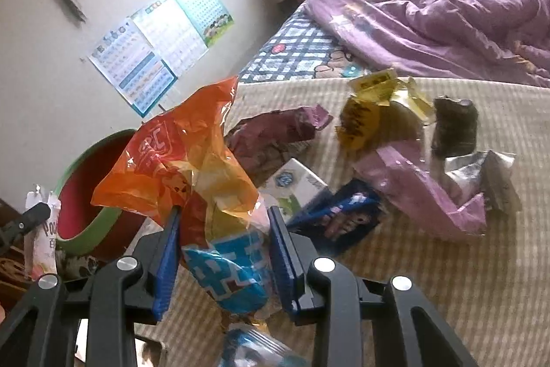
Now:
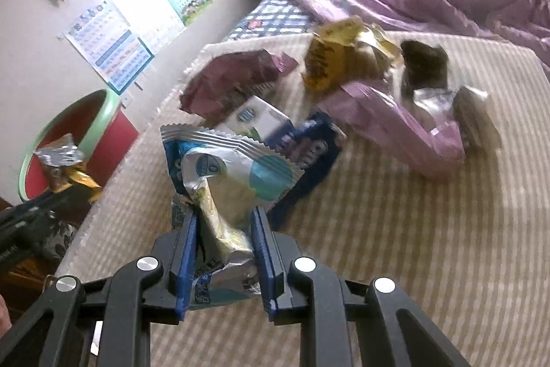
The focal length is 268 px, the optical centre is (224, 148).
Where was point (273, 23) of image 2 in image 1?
[297, 47]
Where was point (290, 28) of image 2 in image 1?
[314, 52]
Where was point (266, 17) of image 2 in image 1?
[290, 41]
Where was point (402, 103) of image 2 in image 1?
[432, 164]
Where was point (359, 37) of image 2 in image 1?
[395, 97]
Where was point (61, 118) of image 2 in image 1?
[94, 150]
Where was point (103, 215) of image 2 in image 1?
hidden
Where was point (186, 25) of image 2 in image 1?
[208, 46]
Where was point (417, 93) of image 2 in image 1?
[448, 159]
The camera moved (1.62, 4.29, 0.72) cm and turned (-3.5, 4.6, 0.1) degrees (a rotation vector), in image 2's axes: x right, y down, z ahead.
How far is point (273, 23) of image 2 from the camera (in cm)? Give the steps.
Match in image 1: (297, 47)
Lens distortion: too large to triangulate
Estimated depth ≈ 110.4 cm
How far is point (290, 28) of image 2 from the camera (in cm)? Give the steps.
Match in image 1: (314, 52)
Lens distortion: too large to triangulate
Estimated depth ≈ 103.0 cm
